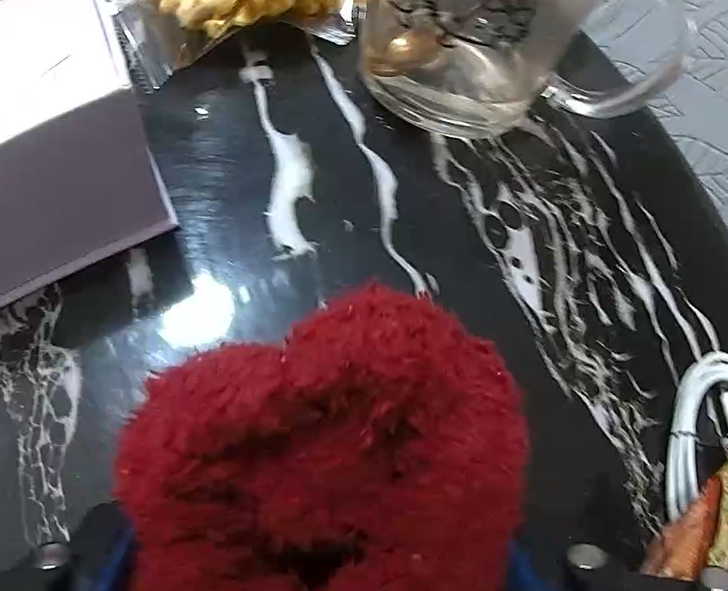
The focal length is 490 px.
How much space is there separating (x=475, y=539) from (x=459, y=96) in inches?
5.52

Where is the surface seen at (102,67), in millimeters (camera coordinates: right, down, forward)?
(-107, -99, 170)

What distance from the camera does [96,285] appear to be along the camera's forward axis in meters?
0.134

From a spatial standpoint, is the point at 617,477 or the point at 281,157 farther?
the point at 281,157

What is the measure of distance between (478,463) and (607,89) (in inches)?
9.03

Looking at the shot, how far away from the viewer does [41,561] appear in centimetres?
6.3

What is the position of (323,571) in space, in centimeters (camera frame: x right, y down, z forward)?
(-0.6, 4.8, 7.6)

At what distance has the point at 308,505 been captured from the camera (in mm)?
79

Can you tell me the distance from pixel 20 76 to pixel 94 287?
0.405ft

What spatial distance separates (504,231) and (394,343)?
0.096 meters

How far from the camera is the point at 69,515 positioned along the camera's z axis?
104mm

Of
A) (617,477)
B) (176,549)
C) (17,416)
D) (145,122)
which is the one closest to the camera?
(176,549)

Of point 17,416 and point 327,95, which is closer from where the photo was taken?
point 17,416

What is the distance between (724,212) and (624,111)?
0.300m

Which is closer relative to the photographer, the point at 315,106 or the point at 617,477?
the point at 617,477

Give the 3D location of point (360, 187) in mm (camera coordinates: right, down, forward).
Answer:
(-1, -37, 164)

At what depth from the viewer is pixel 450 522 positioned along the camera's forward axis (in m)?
0.077

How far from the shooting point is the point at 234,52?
7.40 inches

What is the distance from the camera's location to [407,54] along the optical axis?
0.150m

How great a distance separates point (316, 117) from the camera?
0.176 m

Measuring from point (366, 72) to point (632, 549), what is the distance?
0.194m

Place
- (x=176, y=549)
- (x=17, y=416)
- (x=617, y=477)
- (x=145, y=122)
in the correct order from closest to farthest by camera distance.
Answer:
(x=176, y=549) → (x=17, y=416) → (x=617, y=477) → (x=145, y=122)

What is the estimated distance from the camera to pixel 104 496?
0.109 meters
